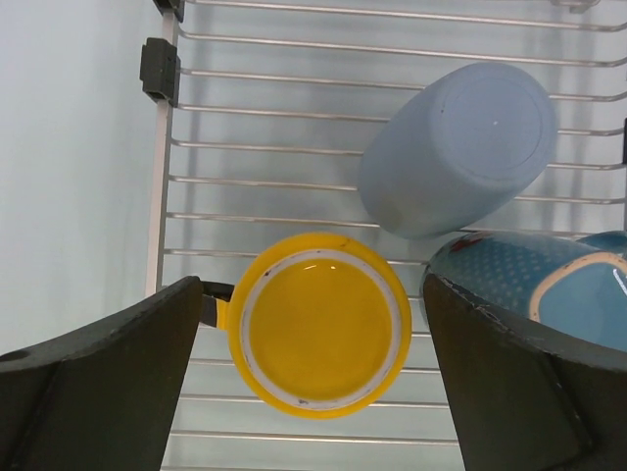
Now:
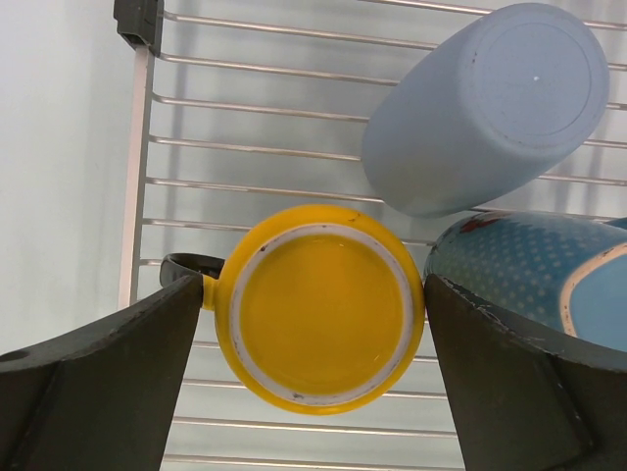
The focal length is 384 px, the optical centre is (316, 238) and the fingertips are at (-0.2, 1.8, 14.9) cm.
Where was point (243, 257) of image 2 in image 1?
[250, 282]
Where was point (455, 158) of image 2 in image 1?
[433, 190]
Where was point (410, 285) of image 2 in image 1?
[397, 299]
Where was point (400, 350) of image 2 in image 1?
[390, 358]
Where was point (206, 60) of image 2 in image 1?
[217, 107]
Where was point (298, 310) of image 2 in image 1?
[302, 323]
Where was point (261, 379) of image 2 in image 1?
[270, 388]
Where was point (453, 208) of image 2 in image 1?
[441, 230]
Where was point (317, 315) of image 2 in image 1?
[318, 327]
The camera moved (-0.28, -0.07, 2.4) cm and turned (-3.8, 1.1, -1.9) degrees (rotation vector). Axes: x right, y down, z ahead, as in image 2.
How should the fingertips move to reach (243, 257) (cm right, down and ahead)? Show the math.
In image 1: (250, 282)
Lens distortion: small
Corrected for the turn = (250, 282) rotated by (3.8, -1.1, 1.9) degrees = (242, 254)
Parallax in y = 254 − 257 = -3 px, too small to triangulate
Depth by eye ≈ 14.1 cm
Right of the camera = (x − centre x) × depth ÷ focal length = (243 − 316) × 14.1 ÷ 384 = -2.7 cm
Down from the camera = (y − centre y) × depth ÷ focal length = (257 − 238) × 14.1 ÷ 384 = 0.7 cm
From the fingertips = (right, down, depth) − fingertips = (-2.7, 0.7, 14.1) − (-0.2, 1.8, 14.9) = (-2.5, -1.1, -0.8) cm
Would the fingertips close on that exact spot? maybe
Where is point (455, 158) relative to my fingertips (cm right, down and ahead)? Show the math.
In image 1: (433, 190)
Lens distortion: small
Corrected for the turn = (433, 190) rotated by (3.8, -1.1, 1.9) degrees = (428, 168)
Parallax in x = 428 − 455 = -27 px
Pixels from centre = 428 − 316 = 112 px
Depth = (focal length × move right − pixels from centre × move ahead) ÷ parallax = (384 × (-0.28) − 112 × 2.4) ÷ (-27) = (-107.52 − 268.8) ÷ (-27) = -376.32 ÷ (-27) = 13.9 cm
Right of the camera = (x − centre x) × depth ÷ focal length = (455 − 316) × 13.9 ÷ 384 = 5.0 cm
Down from the camera = (y − centre y) × depth ÷ focal length = (158 − 238) × 13.9 ÷ 384 = -2.9 cm
From the fingertips = (right, down, depth) − fingertips = (5.0, -2.9, 13.9) − (-0.2, 1.8, 14.9) = (5.2, -4.7, -1.0) cm
Would the fingertips close on that exact spot? no
